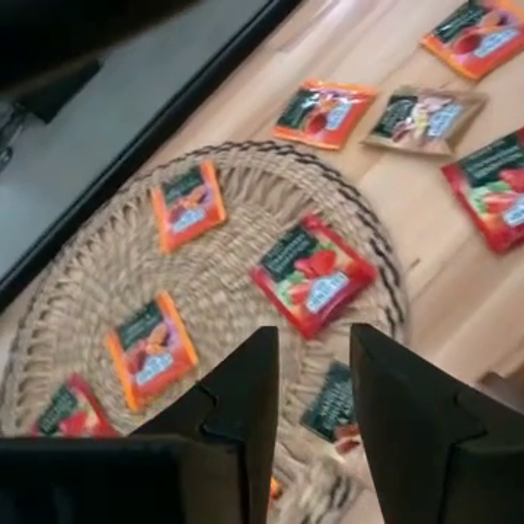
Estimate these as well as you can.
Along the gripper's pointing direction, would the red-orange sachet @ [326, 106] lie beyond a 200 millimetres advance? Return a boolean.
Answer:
True
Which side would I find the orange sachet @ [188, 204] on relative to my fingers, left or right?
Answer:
left
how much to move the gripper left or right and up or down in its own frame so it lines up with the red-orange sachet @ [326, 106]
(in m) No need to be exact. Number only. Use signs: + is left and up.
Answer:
[-0.03, 0.05]
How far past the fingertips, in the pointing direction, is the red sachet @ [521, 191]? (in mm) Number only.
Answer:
191
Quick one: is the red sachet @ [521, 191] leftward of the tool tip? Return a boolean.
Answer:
False
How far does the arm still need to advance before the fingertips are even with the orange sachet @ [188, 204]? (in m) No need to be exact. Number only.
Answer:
0.31
